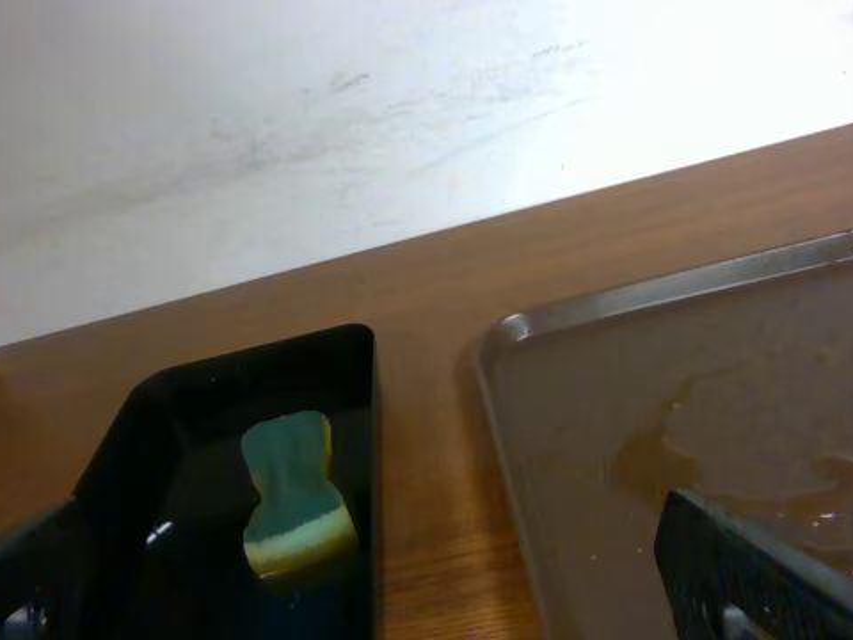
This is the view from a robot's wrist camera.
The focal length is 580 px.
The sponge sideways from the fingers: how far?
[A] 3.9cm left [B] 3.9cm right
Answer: [A]
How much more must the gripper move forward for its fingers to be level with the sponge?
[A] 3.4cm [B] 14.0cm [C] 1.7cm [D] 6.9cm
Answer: [B]
